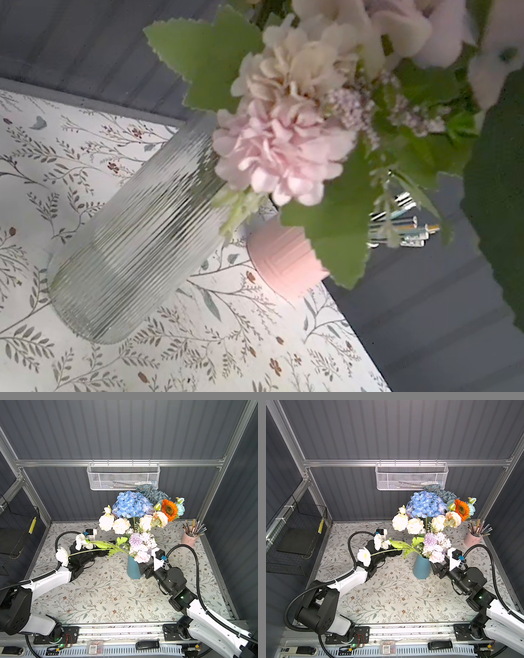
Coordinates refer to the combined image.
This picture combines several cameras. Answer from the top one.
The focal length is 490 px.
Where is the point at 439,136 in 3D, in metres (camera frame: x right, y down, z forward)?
(0.051, -0.017, 0.174)

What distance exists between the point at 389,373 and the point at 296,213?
2.018ft

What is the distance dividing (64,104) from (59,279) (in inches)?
9.20

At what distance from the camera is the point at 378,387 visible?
655 mm

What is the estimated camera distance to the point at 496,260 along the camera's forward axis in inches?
6.22

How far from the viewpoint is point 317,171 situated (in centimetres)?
16.1

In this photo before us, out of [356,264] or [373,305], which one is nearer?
[356,264]

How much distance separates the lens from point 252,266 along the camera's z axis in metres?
0.599

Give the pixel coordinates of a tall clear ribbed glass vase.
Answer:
(130, 245)

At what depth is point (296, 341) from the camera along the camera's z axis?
1.883 feet

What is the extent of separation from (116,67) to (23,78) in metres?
0.117

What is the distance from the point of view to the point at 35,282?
339 millimetres

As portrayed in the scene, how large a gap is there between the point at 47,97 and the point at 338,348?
0.440 m

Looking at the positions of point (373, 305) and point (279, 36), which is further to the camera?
point (373, 305)

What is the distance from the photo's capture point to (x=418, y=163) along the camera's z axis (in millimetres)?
183

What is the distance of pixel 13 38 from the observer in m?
0.451

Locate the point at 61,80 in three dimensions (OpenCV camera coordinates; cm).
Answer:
(-23.3, -12.8, 53.4)

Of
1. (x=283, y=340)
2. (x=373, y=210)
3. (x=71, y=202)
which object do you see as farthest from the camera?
(x=283, y=340)
